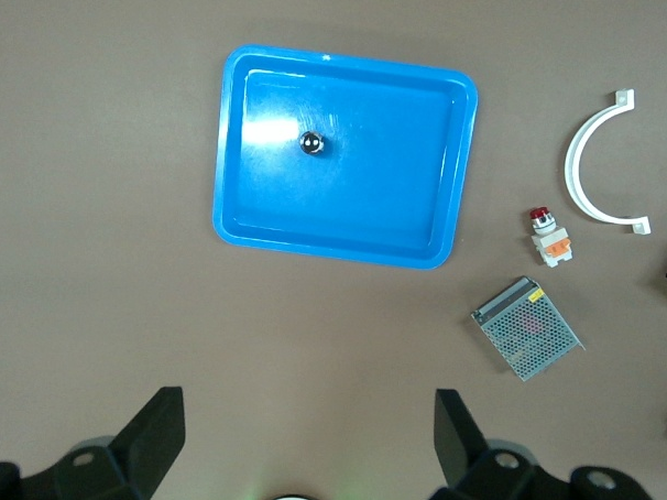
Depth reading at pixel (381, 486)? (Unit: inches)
27.4

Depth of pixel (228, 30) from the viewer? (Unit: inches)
22.5

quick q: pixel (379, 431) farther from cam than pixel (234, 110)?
Yes

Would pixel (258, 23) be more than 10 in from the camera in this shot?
Yes

